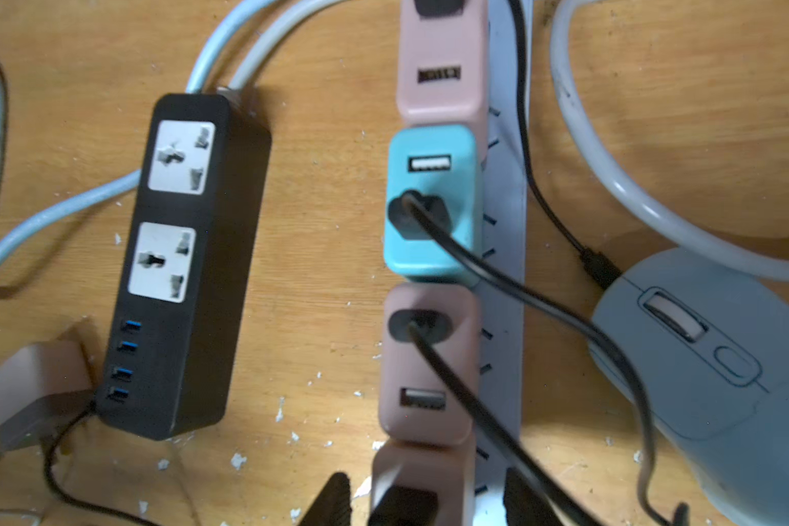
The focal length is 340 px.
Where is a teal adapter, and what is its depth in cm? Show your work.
Pixel: (434, 166)
Endpoints: (430, 279), (439, 125)
Size in pixels = √((439 − 430)² + (279 − 125)²) = 154 px
True size ≈ 4.0 cm
Depth = focal length × true size ÷ size in pixels = 340 × 4.0 ÷ 154 = 8.8 cm
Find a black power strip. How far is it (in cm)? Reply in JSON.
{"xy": [162, 397], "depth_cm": 16.1}
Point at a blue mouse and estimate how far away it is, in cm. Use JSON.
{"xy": [786, 438], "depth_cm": 10.3}
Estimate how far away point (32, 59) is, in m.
0.247
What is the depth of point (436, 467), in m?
0.086
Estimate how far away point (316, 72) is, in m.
0.192
